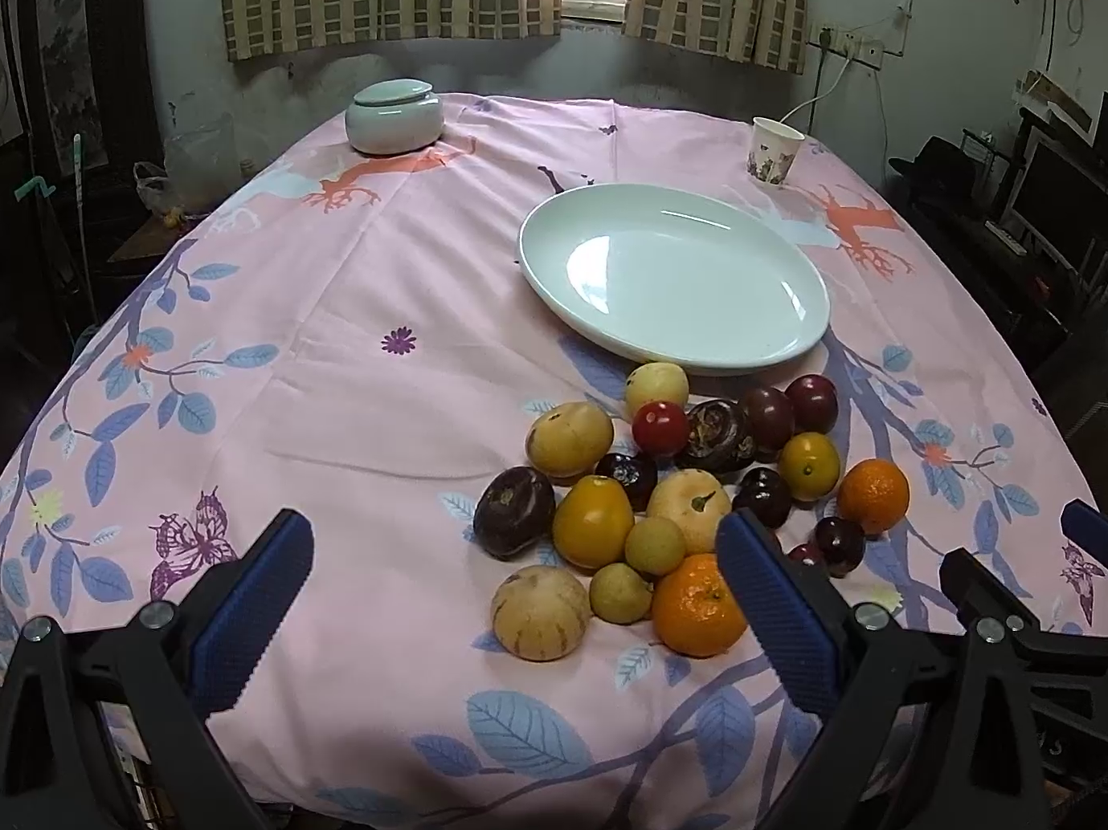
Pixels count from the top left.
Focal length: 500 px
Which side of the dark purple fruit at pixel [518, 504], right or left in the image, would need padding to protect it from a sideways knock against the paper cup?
right

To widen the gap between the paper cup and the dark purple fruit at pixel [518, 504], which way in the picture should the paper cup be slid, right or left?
right

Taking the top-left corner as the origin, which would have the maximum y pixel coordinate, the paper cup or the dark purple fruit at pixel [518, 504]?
the dark purple fruit

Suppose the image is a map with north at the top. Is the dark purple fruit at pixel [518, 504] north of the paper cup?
no

